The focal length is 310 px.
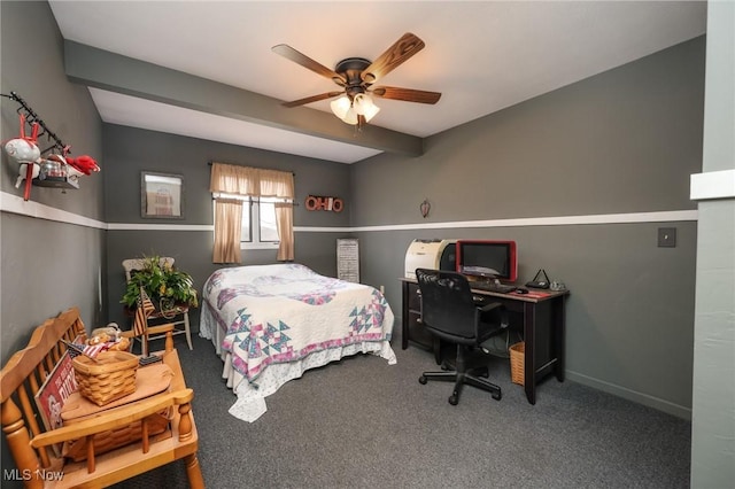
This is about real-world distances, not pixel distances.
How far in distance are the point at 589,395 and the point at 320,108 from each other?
347 cm

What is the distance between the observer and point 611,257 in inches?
95.7

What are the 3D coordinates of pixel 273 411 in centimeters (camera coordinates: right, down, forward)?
(-67, 119, 218)

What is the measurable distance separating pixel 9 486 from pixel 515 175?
3.69 meters

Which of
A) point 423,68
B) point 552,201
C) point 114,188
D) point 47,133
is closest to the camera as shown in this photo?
point 47,133

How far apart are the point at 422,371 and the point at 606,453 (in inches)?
54.3

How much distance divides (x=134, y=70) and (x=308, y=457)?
2.84 meters

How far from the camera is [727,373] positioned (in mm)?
914

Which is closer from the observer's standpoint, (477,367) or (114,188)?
(477,367)

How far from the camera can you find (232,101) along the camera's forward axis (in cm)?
260

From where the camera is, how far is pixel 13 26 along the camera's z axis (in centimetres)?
124

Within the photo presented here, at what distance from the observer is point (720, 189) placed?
0.89 meters

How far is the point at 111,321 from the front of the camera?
3586 millimetres

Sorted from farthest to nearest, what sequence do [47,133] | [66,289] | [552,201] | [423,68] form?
[552,201], [423,68], [66,289], [47,133]

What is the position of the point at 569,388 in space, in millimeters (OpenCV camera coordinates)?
(1676, 1198, 2541)

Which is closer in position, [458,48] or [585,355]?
[458,48]

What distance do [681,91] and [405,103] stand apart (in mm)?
2026

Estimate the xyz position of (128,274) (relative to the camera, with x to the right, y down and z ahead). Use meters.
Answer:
(-2.69, 0.34, 3.43)

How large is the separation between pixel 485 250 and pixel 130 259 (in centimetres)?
393

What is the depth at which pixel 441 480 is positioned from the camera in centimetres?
158

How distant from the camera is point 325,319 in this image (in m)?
2.87

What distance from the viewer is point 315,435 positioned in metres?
1.92

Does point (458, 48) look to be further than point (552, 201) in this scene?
No
